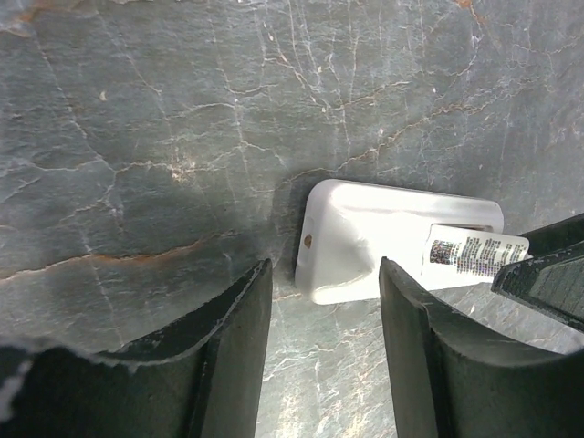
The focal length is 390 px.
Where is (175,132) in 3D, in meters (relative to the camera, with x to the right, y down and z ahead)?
(-0.035, -0.026, 0.124)

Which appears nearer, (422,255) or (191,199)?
(191,199)

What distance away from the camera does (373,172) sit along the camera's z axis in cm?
17.3

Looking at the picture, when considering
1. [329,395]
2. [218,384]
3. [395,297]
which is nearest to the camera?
[218,384]

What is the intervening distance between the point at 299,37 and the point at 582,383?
13.4 centimetres

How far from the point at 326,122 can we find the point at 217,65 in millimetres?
47

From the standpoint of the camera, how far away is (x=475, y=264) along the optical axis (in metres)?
0.175

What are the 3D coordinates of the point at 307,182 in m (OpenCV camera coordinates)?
(0.006, -0.014, 0.155)

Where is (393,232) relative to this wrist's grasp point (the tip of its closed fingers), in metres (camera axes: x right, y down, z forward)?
(0.029, -0.014, 0.009)

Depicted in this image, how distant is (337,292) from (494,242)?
83 millimetres

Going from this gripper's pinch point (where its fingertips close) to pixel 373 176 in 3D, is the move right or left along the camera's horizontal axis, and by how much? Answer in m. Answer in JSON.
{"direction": "right", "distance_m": 0.024}

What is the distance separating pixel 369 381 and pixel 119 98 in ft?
0.576

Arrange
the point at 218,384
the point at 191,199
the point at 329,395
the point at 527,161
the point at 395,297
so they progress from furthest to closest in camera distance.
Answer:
1. the point at 527,161
2. the point at 329,395
3. the point at 191,199
4. the point at 395,297
5. the point at 218,384

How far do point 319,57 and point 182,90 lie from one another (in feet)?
0.175

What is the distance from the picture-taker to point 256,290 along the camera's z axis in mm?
115

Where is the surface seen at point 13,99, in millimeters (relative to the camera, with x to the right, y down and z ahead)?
(-67, -29, 102)

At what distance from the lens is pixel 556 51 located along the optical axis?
237 millimetres

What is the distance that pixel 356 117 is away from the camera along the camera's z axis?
160 mm

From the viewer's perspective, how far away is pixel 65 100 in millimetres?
108

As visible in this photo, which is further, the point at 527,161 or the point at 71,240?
the point at 527,161

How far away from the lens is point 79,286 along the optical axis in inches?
4.72

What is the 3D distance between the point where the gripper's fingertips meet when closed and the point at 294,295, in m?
0.023

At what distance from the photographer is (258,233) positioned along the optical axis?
0.148 m

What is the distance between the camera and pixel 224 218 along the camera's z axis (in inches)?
5.50

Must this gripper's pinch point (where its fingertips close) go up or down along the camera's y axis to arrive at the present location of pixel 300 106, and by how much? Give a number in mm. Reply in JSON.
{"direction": "up", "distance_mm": 61}

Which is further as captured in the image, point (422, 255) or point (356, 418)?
point (356, 418)

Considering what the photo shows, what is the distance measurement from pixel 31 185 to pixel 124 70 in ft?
0.128
